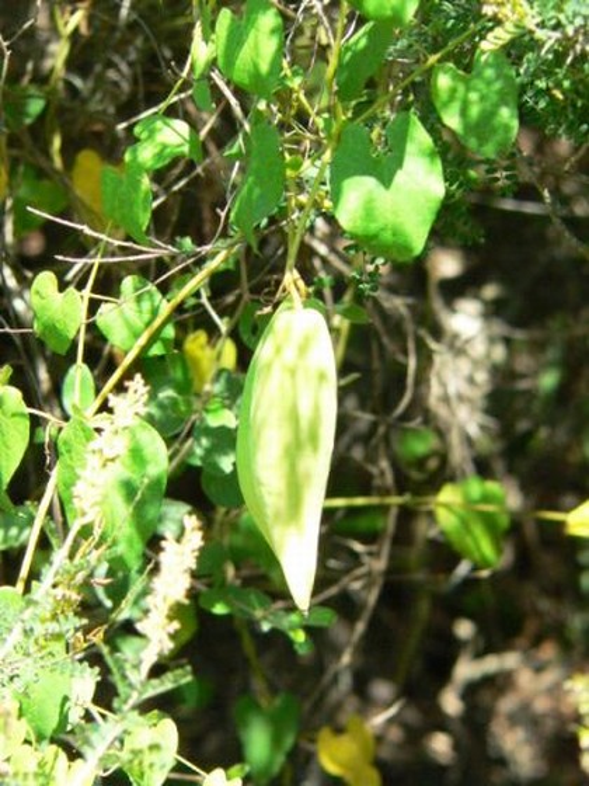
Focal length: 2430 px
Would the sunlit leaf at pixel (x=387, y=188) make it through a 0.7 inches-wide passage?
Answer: no
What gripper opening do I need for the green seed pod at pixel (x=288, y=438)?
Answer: 1.1 inches
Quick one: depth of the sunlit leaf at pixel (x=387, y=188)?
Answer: 27.9 inches
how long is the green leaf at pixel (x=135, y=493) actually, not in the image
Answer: 1.7 inches
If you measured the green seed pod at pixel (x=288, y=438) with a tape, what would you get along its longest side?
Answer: 3.5 inches
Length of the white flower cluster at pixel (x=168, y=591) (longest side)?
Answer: 1.8 inches
